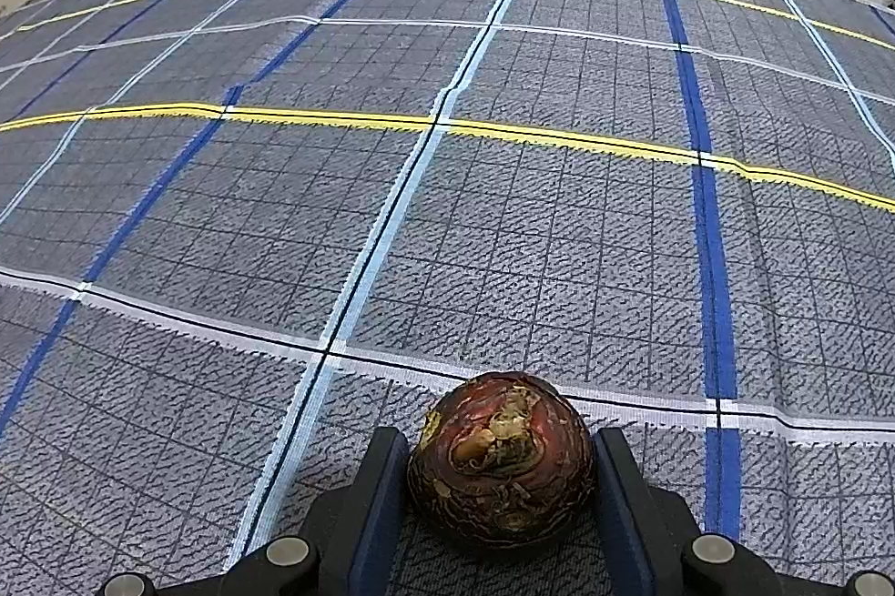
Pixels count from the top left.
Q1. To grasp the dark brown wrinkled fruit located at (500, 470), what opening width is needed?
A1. 36 millimeters

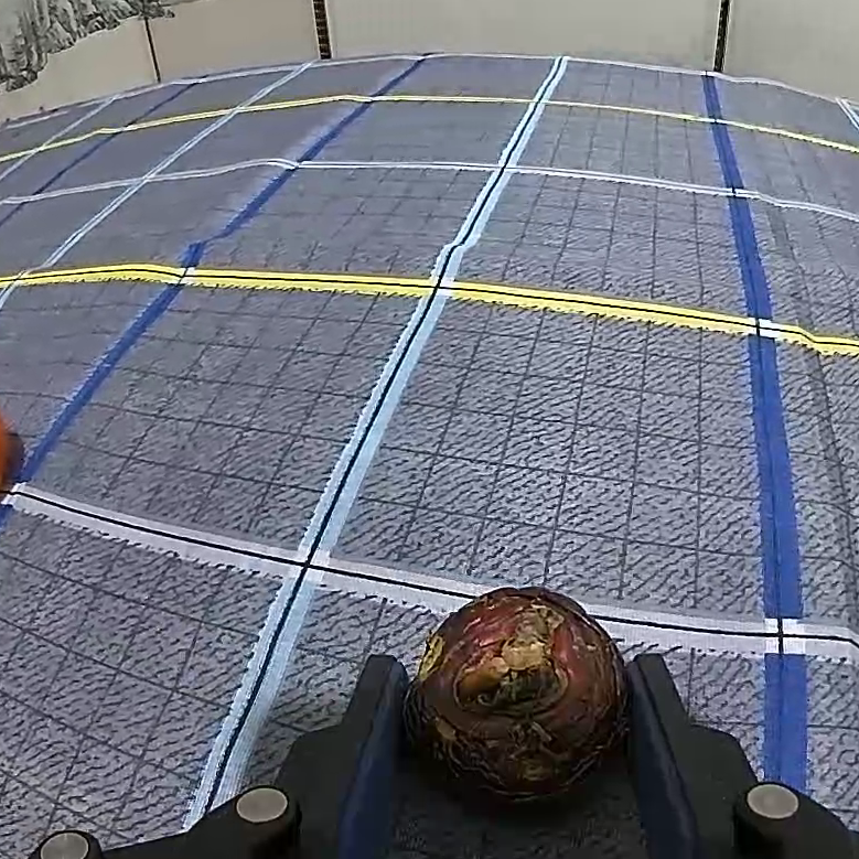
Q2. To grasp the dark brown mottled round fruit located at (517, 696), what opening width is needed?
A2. 35 millimeters

